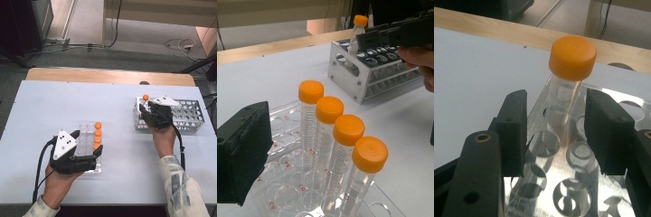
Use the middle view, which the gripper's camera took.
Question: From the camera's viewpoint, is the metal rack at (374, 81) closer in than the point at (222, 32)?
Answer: yes

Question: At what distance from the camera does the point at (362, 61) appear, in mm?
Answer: 310 millimeters, roughly.

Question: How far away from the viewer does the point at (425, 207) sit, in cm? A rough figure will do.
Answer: Estimated at 22 centimeters.

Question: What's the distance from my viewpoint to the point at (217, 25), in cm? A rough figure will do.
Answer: I'd say 135 centimeters.

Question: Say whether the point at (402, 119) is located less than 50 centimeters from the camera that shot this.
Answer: yes

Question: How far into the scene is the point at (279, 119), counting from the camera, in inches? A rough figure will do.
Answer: Somewhere near 8 inches.

